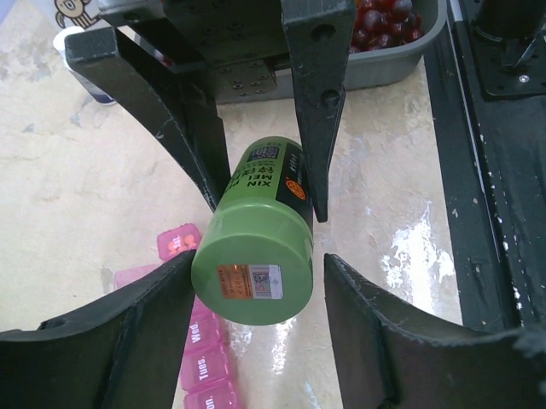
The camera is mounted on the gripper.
1. Tell me the width of the green pill bottle in the real world. Reply in plain English.
Best guess: 1.7 in.
